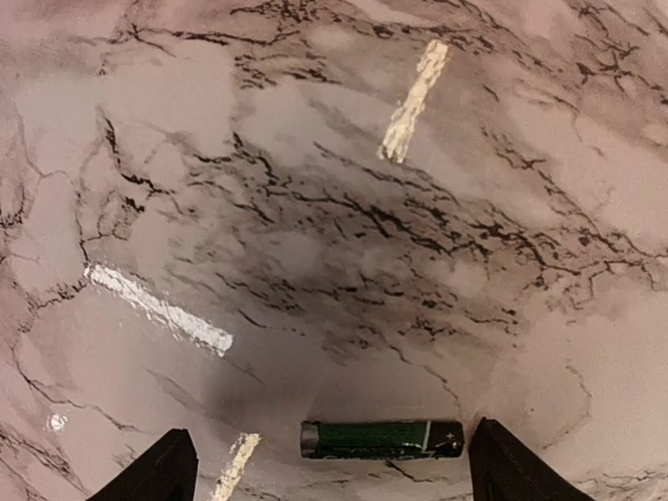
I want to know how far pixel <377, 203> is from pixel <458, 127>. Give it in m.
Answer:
Approximately 0.027 m
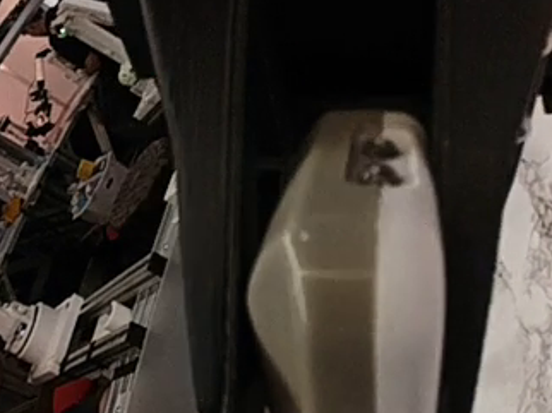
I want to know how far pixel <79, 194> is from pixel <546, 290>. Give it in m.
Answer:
Approximately 2.343 m
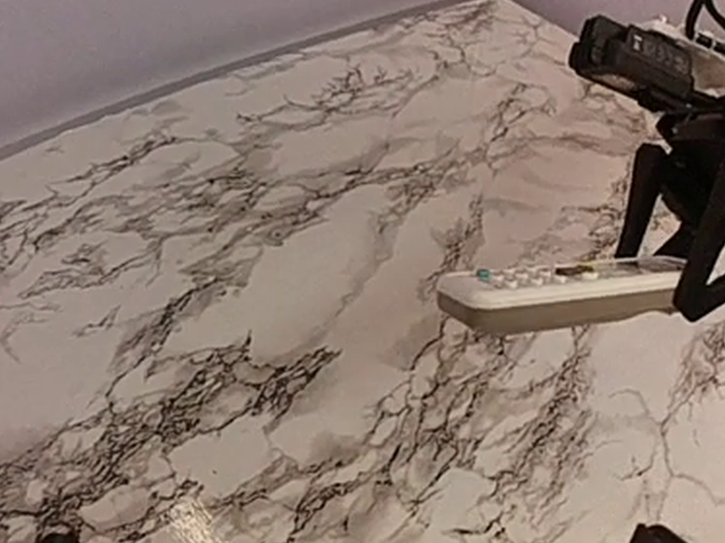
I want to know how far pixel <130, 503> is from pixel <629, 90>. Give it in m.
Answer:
Approximately 0.326 m
